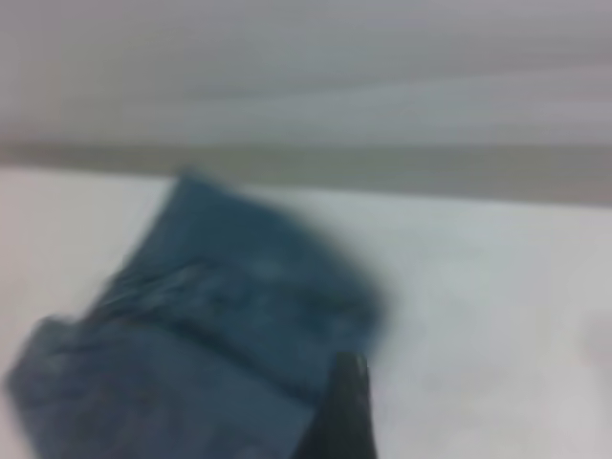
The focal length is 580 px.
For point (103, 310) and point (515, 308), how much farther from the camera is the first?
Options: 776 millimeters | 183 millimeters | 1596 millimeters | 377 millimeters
183 millimeters
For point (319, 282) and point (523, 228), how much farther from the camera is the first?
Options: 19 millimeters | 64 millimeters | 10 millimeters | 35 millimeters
64 millimeters
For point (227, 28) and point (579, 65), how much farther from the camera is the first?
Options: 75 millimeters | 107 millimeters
75 millimeters
